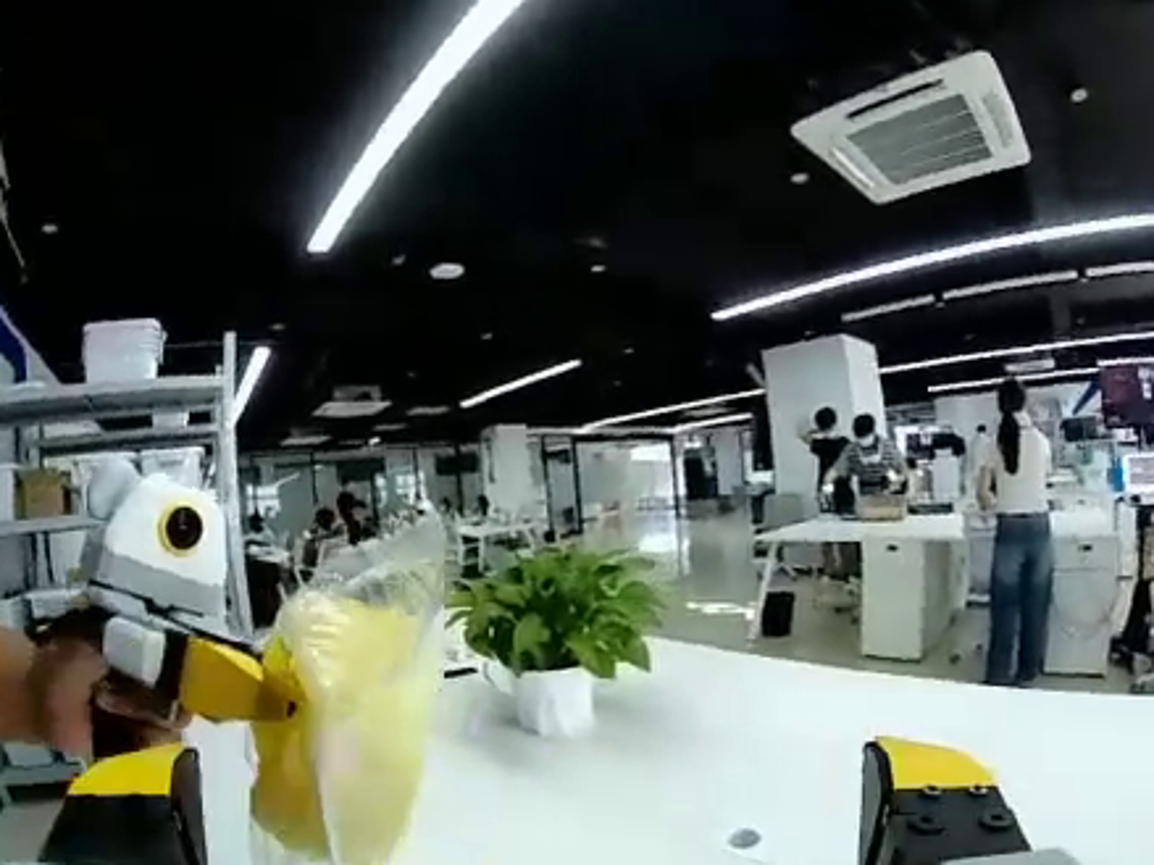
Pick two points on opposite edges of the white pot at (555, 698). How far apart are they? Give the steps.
Physical size ~ 13.2 cm
Edge pixels: (516, 701), (592, 701)
Size in pixels = 592 - 516 = 76 px
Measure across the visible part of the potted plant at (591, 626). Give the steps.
Physical size ~ 28.6 cm
Edge pixels: (504, 664), (658, 597)
Size in pixels = sqrt((658 - 504)**2 + (664 - 597)**2) = 168 px
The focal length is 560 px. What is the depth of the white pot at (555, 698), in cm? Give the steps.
Distance from the camera = focal length * physical size / size in pixels = 560 * 13.2 / 76 = 97.3 cm
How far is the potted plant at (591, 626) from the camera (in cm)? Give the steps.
Distance from the camera = focal length * physical size / size in pixels = 560 * 28.6 / 168 = 95.3 cm
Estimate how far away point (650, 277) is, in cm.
385.4
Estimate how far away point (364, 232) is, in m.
2.940
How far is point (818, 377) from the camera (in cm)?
513.3
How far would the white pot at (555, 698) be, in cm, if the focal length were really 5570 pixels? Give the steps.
Distance from the camera = focal length * physical size / size in pixels = 5570 * 13.2 / 76 = 967.4 cm
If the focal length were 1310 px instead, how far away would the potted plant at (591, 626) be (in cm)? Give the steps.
Distance from the camera = focal length * physical size / size in pixels = 1310 * 28.6 / 168 = 223.0 cm
